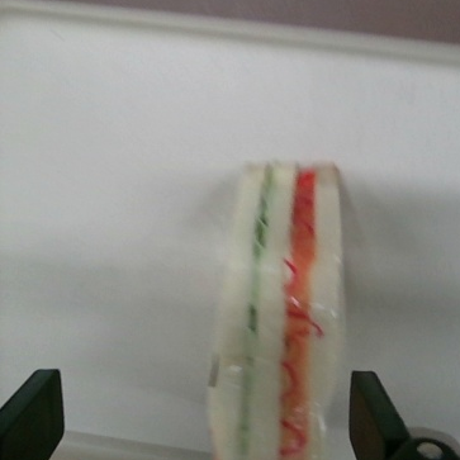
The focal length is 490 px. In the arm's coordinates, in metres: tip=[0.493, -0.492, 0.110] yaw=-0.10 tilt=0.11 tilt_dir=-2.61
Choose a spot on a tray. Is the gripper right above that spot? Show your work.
Tray: at (104, 128)
Spot straight below the gripper: (223, 330)
Error right in the image ~ -0.070 m
Error up in the image ~ 0.077 m
Image right, in the arm's axes = (cos(yaw), sin(yaw)) = (cos(-0.10), sin(-0.10)) = (0.995, -0.100)
Image up, in the arm's axes = (-sin(yaw), cos(yaw)) = (0.100, 0.995)
Move = error right * image right + error up * image up = -0.070 * (0.995, -0.100) + 0.077 * (0.100, 0.995) = (-0.062, 0.084) m
Target = tip + move = (0.493, -0.492) + (-0.062, 0.084) = (0.431, -0.408) m
Length of the move = sqrt((-0.062)**2 + 0.084**2) = 0.104 m
Lined up (within 0.02 m)? 0.104 >= 0.02, so no
